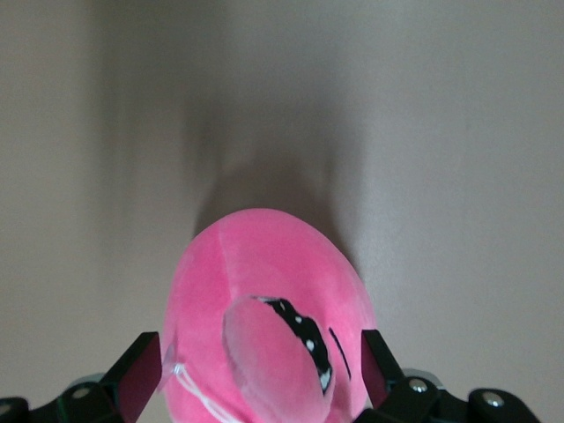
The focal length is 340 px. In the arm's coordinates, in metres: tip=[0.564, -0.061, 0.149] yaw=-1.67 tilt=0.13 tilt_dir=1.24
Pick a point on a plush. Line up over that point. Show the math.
Plush: pixel (263, 292)
Going straight down, the gripper lands at: (261, 337)
Error right in the picture ≈ -0.002 m
Error up in the picture ≈ 0.016 m
Picture right, in the arm's axes = (cos(yaw), sin(yaw)) = (cos(-1.67), sin(-1.67)) = (-0.099, -0.995)
Picture up, in the arm's axes = (-sin(yaw), cos(yaw)) = (0.995, -0.099)
Move = error right × picture right + error up × picture up = -0.002 × (-0.099, -0.995) + 0.016 × (0.995, -0.099) = (0.016, 0.000) m
Goal = tip + move = (0.564, -0.061) + (0.016, 0.000) = (0.580, -0.061) m
Distance to move = √(0.016² + 0.000²) = 0.016 m
Already lined up (within 0.02 m)? 0.016 < 0.02, so yes
